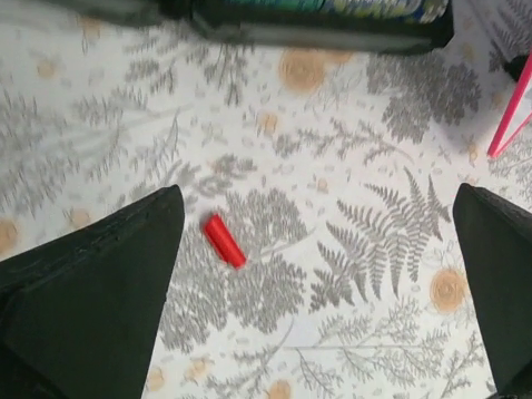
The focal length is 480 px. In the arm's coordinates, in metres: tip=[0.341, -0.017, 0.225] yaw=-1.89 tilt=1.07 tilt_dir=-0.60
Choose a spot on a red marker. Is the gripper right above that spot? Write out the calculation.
Red marker: pixel (215, 227)
Where the gripper would land: (191, 198)
Gap right in the image ≈ 0.016 m
Gap up in the image ≈ -0.020 m
Image right, in the arm's axes = (cos(yaw), sin(yaw)) = (cos(-1.89), sin(-1.89)) = (-0.314, -0.949)
Image up, in the arm's axes = (-sin(yaw), cos(yaw)) = (0.949, -0.314)
Move = gap right × image right + gap up × image up = 0.016 × (-0.314, -0.949) + (-0.020) × (0.949, -0.314) = (-0.024, -0.009) m
New position = tip + move = (0.341, -0.017) + (-0.024, -0.009) = (0.317, -0.026) m
Distance to move = √((-0.024)² + (-0.009)²) = 0.026 m
Lined up (within 0.02 m)? 0.026 ≥ 0.02, so no
